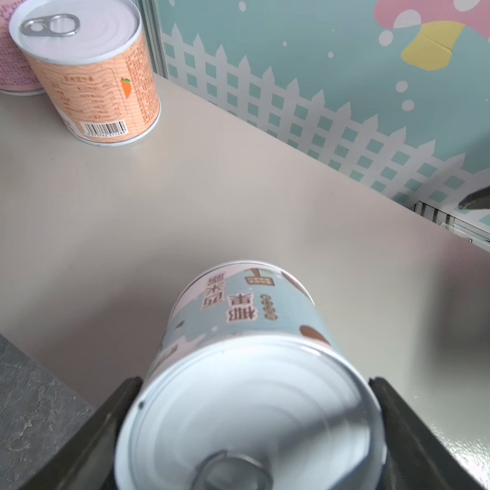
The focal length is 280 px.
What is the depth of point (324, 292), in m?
0.178
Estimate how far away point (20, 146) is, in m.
0.201
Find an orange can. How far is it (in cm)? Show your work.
Pixel: (80, 41)
Endpoints: (40, 80), (148, 55)
Apparent size = sqrt((148 - 40)**2 + (80 - 55)**2) = 111 px
True size ~ 6.7 cm
Depth = focal length * true size / apparent size = 280 * 6.7 / 111 = 16.9 cm
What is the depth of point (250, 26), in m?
0.548
